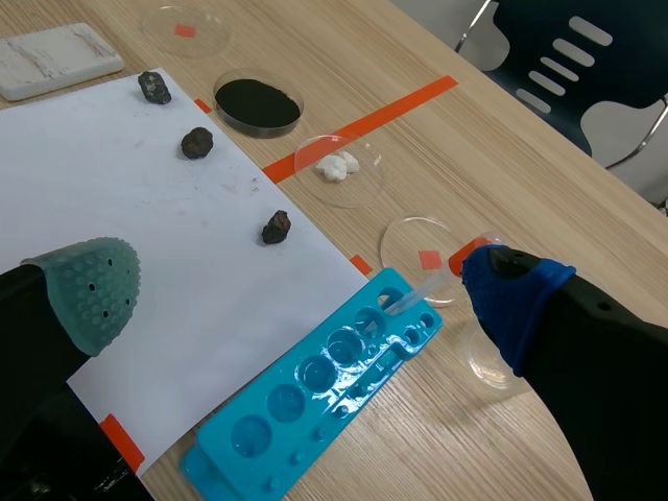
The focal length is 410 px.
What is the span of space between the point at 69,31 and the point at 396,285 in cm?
38.5

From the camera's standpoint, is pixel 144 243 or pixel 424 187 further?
pixel 424 187

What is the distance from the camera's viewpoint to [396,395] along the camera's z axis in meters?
0.301

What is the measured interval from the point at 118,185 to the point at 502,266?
316 millimetres

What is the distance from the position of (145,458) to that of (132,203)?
0.611 feet

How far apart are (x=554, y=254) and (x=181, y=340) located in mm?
374

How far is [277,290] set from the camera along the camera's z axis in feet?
1.037

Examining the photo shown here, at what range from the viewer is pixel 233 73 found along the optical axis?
1.415 ft

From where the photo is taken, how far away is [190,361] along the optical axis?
0.887 ft

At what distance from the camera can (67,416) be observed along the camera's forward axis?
0.233m

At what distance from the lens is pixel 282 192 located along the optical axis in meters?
0.368

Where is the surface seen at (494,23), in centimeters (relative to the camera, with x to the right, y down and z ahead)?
(42.2, -61.9, 111.1)

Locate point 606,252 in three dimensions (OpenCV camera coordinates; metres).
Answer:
(0.302, 0.004, 0.459)

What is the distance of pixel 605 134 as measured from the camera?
44.11 inches

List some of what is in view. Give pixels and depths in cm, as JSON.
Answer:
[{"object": "blue tube rack", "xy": [313, 386], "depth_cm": 22.2}]

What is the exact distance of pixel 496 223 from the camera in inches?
16.88

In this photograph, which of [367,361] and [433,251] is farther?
[433,251]

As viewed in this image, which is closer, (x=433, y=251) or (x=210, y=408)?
(x=210, y=408)
